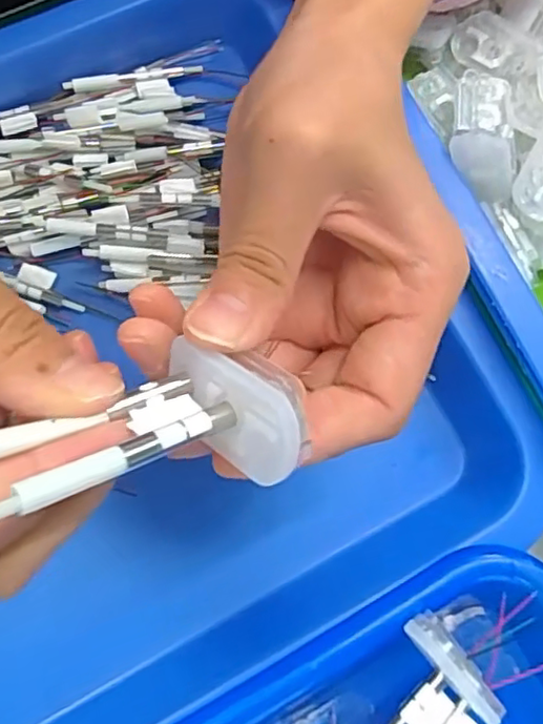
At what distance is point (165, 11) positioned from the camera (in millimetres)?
258

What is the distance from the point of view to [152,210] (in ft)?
0.839

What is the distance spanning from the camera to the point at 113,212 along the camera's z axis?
0.819ft

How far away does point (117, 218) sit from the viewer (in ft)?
0.821

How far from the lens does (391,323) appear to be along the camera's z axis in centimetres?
15.2

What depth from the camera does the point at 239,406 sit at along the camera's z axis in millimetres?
133

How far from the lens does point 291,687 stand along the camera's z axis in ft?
0.773

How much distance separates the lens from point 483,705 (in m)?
0.207

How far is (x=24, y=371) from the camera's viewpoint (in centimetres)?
12.9
